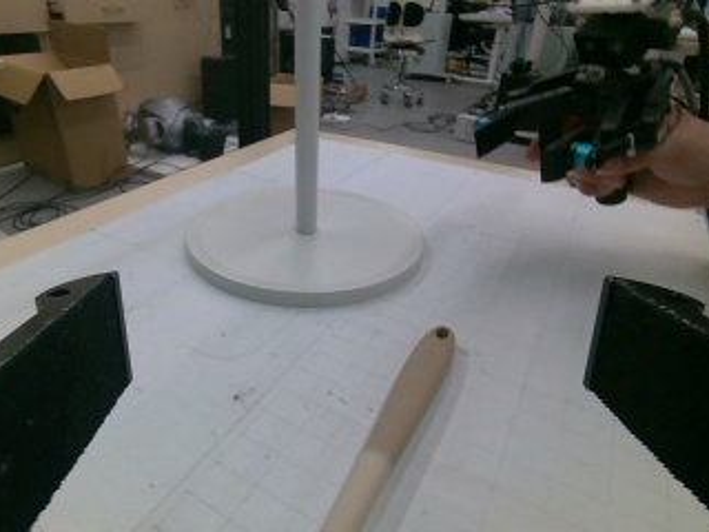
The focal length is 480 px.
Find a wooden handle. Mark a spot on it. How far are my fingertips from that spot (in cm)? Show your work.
Where the fingertips would meet: at (349, 297), depth ≈ 11.4 cm
Wooden handle: at (417, 384), depth ≈ 26.3 cm
Forward = object depth − fingertip depth = 26.3 − 11.4 = 14.9 cm
Right of the fingertips ≈ 5.0 cm
Down from the fingertips ≈ 5.7 cm
Straight-line distance = √(forward² + right² + down²) = √(14.9² + 5.0² + 5.7²) = 16.7 cm
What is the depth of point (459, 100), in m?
3.79
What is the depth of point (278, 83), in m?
2.63
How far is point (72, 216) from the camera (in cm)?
47.3
